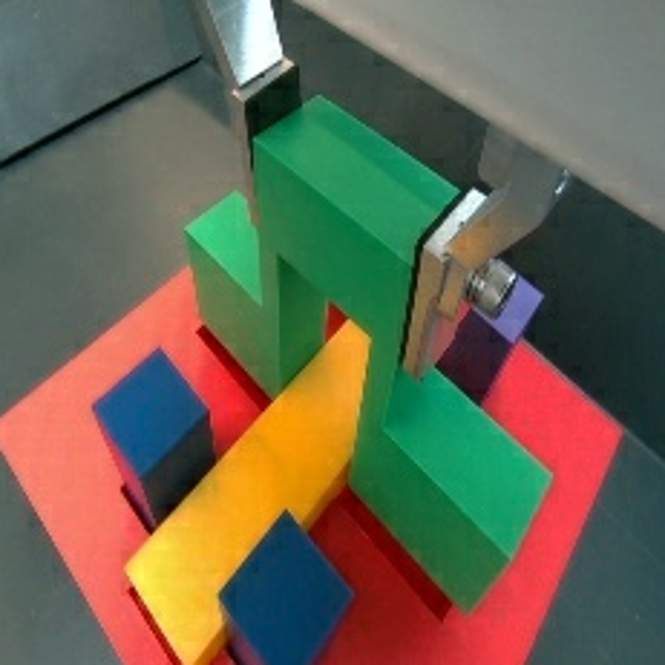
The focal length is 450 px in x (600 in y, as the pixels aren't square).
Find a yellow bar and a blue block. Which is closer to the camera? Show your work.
Yellow bar: pixel (295, 456), depth ≈ 18.8 cm
Blue block: pixel (283, 608), depth ≈ 13.5 cm
Depths: 13.5 < 18.8
Closer to the camera: blue block
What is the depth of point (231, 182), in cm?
38.3
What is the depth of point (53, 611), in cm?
22.8
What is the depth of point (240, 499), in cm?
17.8
